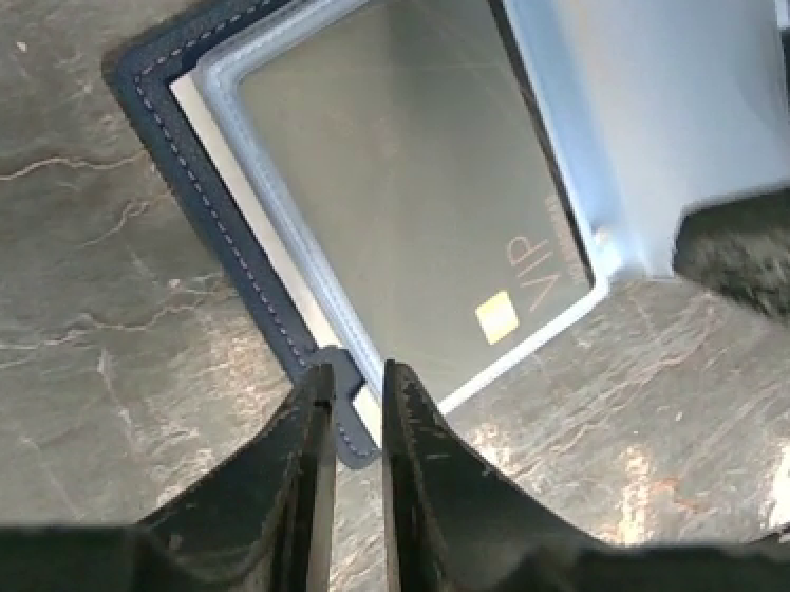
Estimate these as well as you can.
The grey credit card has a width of 5.3 cm.
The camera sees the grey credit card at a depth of 15.8 cm.
